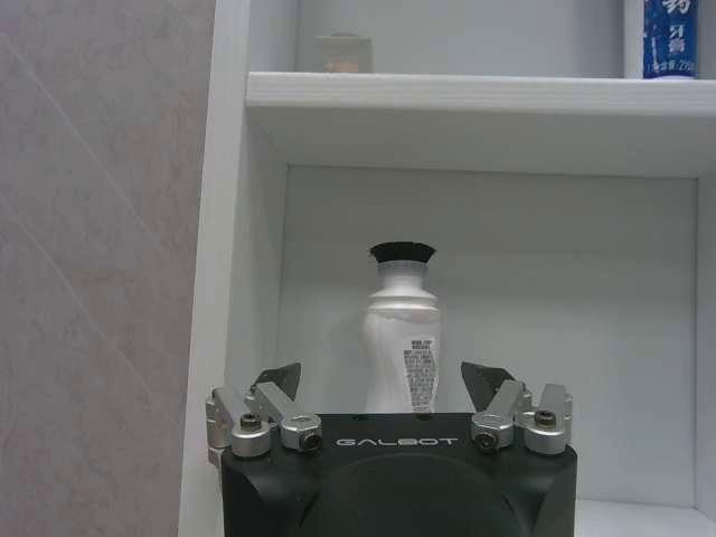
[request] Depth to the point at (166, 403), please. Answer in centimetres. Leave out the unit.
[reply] 28.7
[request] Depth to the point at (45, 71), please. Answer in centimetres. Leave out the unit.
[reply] 30.8
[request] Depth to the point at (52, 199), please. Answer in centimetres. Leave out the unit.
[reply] 30.1
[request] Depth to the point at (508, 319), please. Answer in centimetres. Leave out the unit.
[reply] 27.6
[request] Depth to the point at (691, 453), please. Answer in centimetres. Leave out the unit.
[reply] 26.7
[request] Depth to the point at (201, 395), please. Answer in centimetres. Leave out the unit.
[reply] 18.7
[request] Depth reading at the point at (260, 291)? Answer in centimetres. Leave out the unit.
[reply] 23.7
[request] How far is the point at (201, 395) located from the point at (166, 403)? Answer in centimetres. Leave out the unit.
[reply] 12.2
